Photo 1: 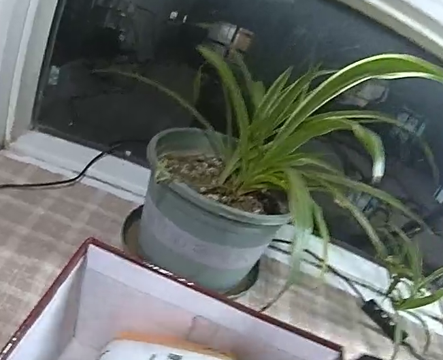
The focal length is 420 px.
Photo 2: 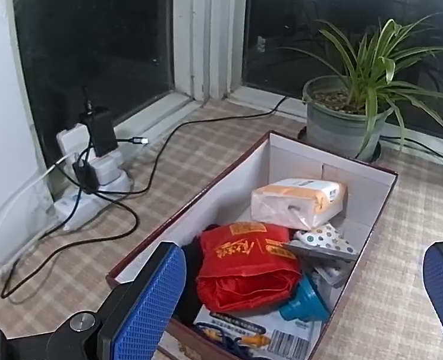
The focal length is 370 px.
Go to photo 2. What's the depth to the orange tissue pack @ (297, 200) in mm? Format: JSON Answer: {"estimate_mm": 403}
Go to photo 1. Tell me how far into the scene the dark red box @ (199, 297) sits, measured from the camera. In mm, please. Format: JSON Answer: {"estimate_mm": 259}
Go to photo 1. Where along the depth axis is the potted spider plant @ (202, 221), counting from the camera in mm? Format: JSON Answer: {"estimate_mm": 342}
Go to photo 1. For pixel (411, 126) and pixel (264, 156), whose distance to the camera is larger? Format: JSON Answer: {"estimate": "pixel (411, 126)"}
